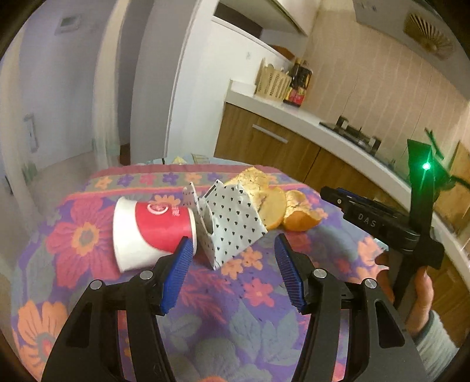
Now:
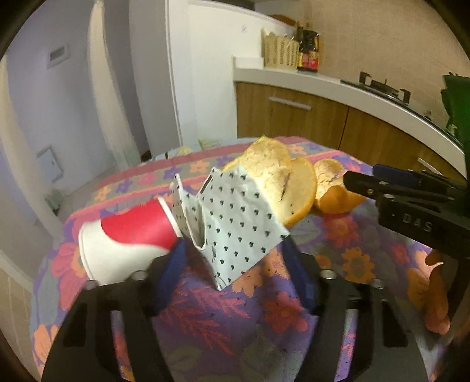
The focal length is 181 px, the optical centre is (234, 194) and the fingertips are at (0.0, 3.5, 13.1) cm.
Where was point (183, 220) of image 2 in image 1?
[197, 215]
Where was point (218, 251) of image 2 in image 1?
[216, 241]
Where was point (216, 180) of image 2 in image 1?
[220, 190]
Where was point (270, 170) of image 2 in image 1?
[252, 192]
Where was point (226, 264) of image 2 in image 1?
[221, 250]
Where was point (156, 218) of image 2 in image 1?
[179, 214]
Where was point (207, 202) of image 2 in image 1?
[211, 205]
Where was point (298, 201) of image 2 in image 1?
[270, 217]
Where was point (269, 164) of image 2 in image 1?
[251, 187]
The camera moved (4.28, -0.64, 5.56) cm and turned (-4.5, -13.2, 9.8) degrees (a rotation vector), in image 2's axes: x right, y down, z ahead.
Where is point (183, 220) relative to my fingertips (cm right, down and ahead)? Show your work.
Same point in image 1: (197, 215)
Lens distortion: small
Without the rotation = (197, 215) rotated by (4.5, 13.2, -9.8) degrees = (242, 203)
Parallax in x = 242 − 183 = 59 px
Pixels from centre = 242 − 234 = 8 px
Depth = (focal length × move right − pixels from centre × move ahead) / parallax = (181 × 4.28 − 8 × 5.56) / 59 = (774.68 − 44.48) / 59 = 730.2 / 59 = 12.4 cm
Right of the camera = (x − centre x) × depth / focal length = (183 − 234) × 12.4 / 181 = -3.5 cm
Down from the camera = (y − centre y) × depth / focal length = (220 − 194) × 12.4 / 181 = 1.8 cm
Offset = (right, down, depth) − fingertips = (-3.5, 1.8, 12.4) − (0.0, 3.5, 13.1) = (-3.5, -1.7, -0.7) cm
If I closed now, would that point be between the fingertips? maybe
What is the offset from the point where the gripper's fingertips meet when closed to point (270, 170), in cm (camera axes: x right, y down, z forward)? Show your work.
Same point in image 1: (252, 192)
Lens distortion: small
Without the rotation = (252, 192) rotated by (4.5, 13.2, -9.8) degrees = (294, 170)
Parallax in x = 294 − 270 = 24 px
Pixels from centre = 294 − 234 = 60 px
Depth = (focal length × move right − pixels from centre × move ahead) / parallax = (181 × 4.28 − 60 × 5.56) / 24 = (774.68 − 333.6) / 24 = 441.08 / 24 = 18.4 cm
Right of the camera = (x − centre x) × depth / focal length = (270 − 234) × 18.4 / 181 = 3.7 cm
Down from the camera = (y − centre y) × depth / focal length = (170 − 194) × 18.4 / 181 = -2.4 cm
Offset = (right, down, depth) − fingertips = (3.7, -2.4, 18.4) − (0.0, 3.5, 13.1) = (3.7, -5.9, 5.3) cm
If I closed now, would that point be between the fingertips? no
